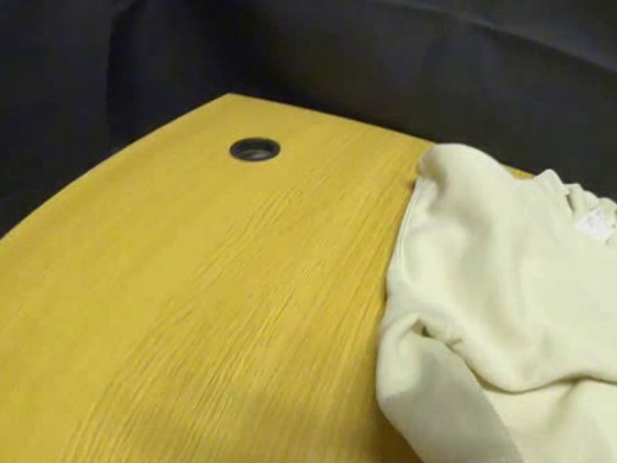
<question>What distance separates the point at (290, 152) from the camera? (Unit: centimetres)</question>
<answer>47.7cm</answer>
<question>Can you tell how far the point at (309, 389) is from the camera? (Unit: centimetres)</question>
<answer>23.5cm</answer>
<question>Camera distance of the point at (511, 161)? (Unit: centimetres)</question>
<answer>50.9cm</answer>
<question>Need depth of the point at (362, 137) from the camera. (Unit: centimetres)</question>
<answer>52.5cm</answer>
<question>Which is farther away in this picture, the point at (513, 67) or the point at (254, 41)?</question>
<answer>the point at (254, 41)</answer>
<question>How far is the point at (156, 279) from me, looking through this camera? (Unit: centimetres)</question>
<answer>30.7cm</answer>
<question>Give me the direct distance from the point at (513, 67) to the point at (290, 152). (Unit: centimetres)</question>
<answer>26.8cm</answer>
